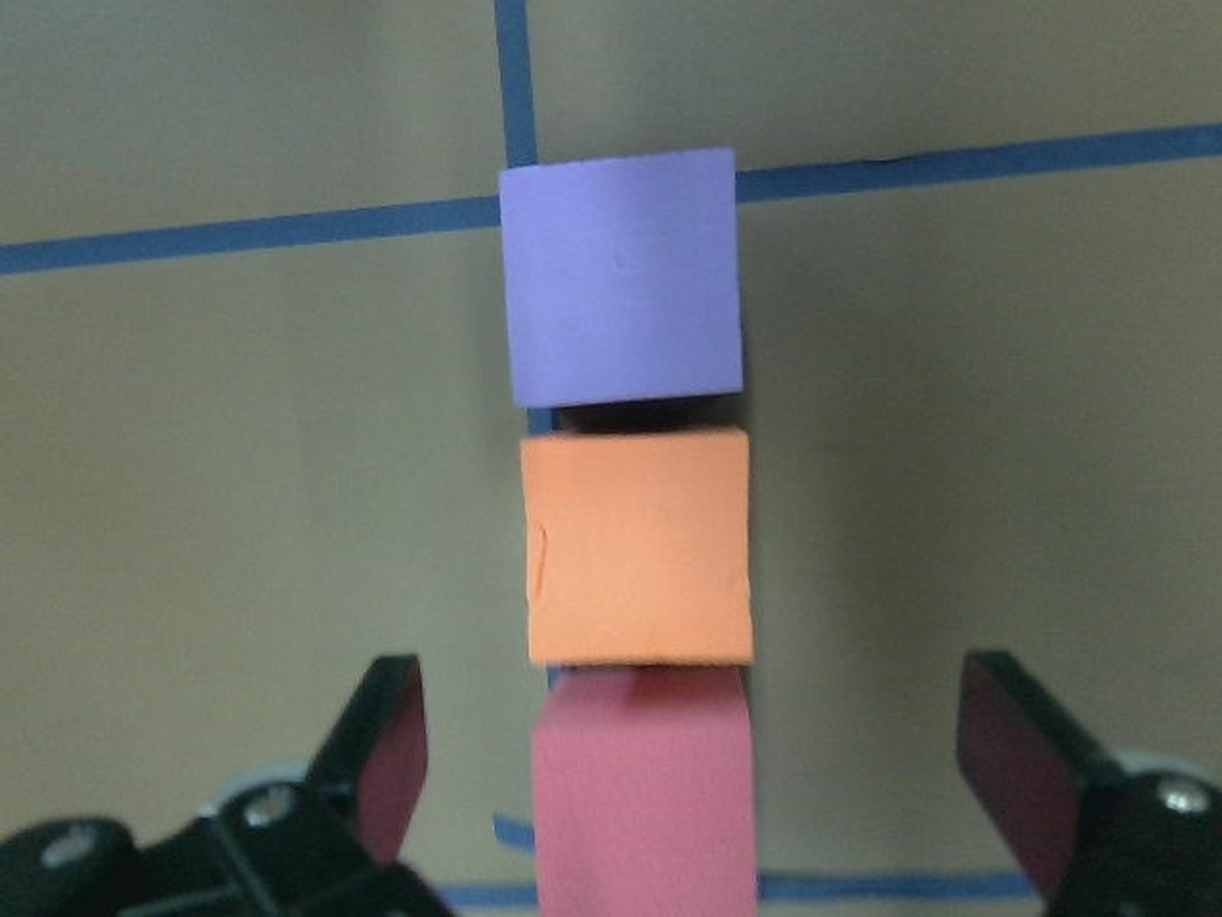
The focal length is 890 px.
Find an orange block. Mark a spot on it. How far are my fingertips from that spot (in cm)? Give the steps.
Where the fingertips would meet: at (690, 672), depth ~ 15.9 cm
Orange block: at (638, 514), depth ~ 21.1 cm
Forward = object depth - fingertip depth = 21.1 - 15.9 = 5.2 cm
Right of the fingertips ~ -0.9 cm
Down from the fingertips ~ -2.5 cm
Straight-line distance = sqrt(forward**2 + right**2 + down**2) = sqrt(5.2**2 + (-0.9)**2 + (-2.5)**2) = 5.8 cm
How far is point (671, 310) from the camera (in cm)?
19.4
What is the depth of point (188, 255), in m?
0.264
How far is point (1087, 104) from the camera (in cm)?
24.2
